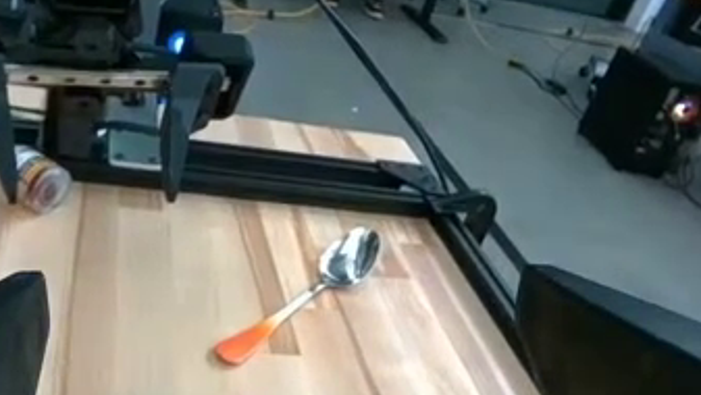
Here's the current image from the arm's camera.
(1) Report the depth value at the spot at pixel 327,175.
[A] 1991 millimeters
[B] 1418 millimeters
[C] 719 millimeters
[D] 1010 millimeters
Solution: C
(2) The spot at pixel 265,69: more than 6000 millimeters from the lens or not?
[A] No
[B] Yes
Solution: A
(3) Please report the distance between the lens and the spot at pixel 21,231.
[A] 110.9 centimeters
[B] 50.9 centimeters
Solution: B
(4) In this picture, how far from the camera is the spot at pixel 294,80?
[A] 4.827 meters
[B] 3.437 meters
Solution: B
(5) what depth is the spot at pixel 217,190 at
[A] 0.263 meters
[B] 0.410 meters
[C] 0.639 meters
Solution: C
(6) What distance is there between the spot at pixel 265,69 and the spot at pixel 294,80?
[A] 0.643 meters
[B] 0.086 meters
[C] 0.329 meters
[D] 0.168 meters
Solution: D
